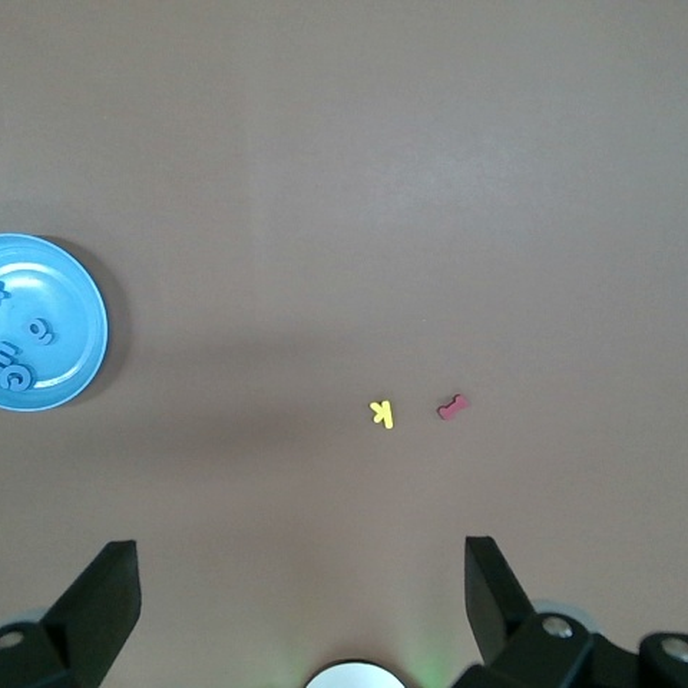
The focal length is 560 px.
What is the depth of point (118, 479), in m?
0.668
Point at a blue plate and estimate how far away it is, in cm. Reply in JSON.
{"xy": [15, 307], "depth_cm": 62.3}
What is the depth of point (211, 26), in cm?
57.6
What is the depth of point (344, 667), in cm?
69.4
